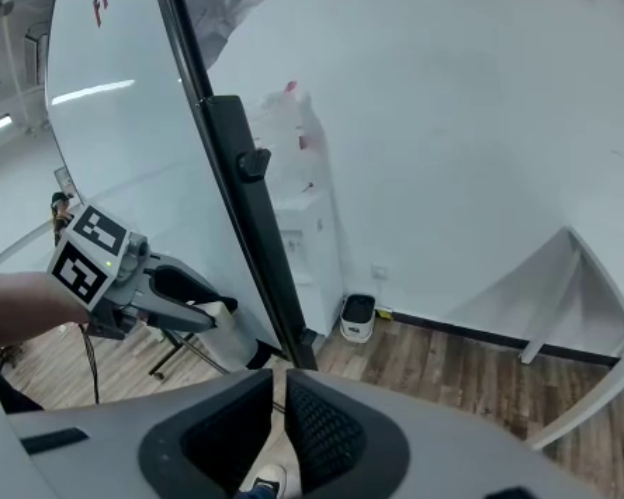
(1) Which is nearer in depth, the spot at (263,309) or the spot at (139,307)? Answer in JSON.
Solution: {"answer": "spot at (139,307)"}
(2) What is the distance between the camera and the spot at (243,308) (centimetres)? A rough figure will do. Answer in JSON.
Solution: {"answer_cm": 28}
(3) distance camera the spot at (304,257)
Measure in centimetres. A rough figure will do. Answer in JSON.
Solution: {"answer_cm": 103}
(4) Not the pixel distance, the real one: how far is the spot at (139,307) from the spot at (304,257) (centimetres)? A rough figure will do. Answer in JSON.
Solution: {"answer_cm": 87}
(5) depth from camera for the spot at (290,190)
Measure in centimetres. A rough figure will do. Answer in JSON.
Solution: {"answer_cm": 102}
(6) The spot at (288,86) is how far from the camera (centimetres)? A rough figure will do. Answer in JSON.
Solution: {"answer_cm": 86}
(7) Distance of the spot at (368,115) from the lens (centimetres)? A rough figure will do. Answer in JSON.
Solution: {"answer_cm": 84}
